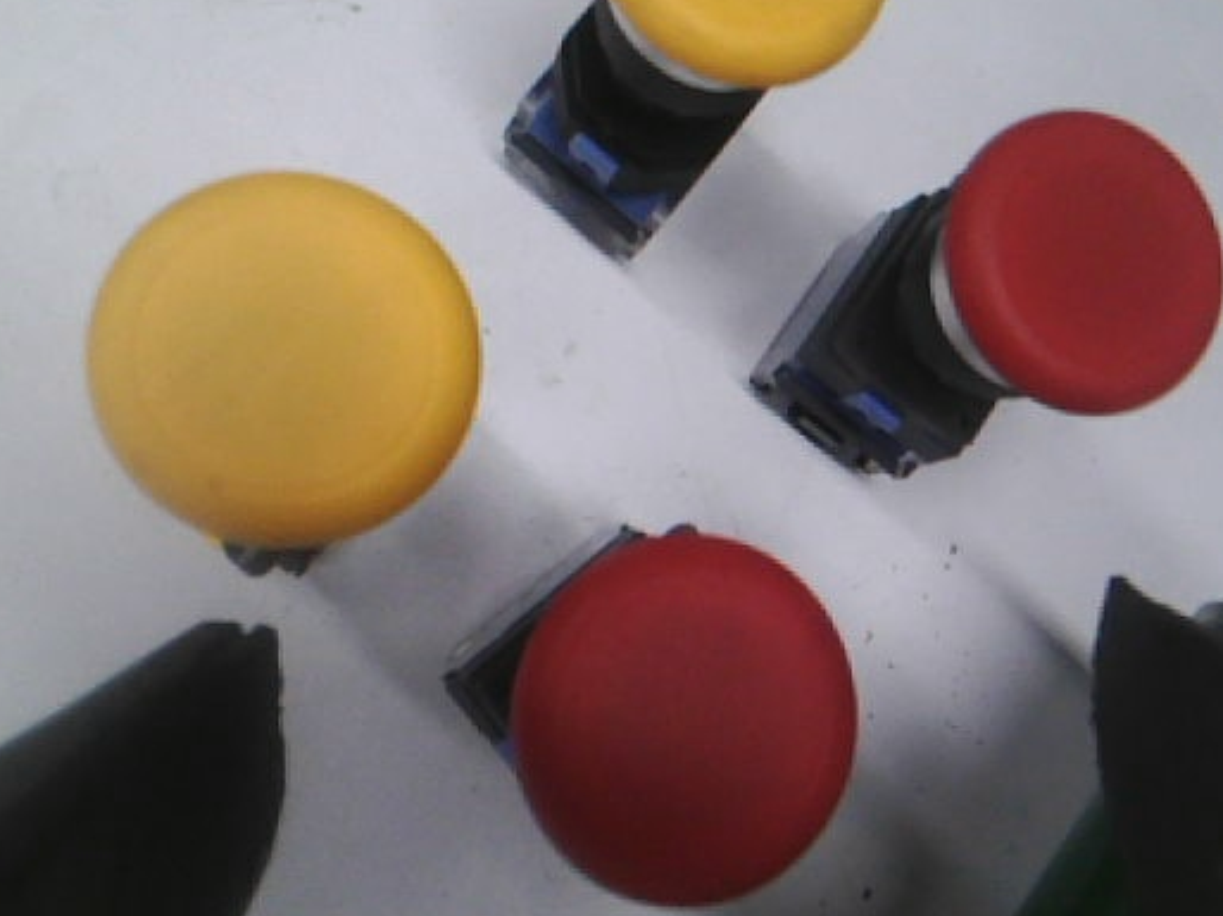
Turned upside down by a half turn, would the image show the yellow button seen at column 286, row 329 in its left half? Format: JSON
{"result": "no"}
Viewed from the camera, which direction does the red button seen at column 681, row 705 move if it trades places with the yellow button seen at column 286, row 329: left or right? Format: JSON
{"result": "left"}
